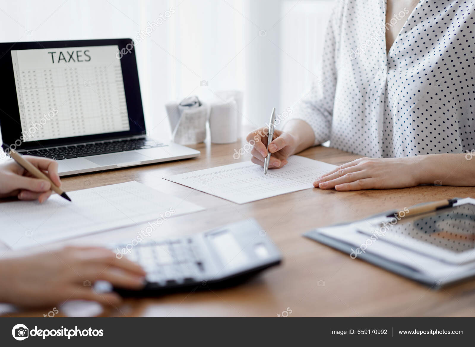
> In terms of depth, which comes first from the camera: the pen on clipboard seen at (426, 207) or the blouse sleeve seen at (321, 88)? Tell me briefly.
The pen on clipboard is in front.
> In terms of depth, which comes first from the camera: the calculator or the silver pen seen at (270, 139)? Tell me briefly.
The calculator is in front.
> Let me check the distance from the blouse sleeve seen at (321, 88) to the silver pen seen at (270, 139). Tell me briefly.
Around 0.33 m.
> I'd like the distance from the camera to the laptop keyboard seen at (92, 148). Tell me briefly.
Roughly 1.34 m.
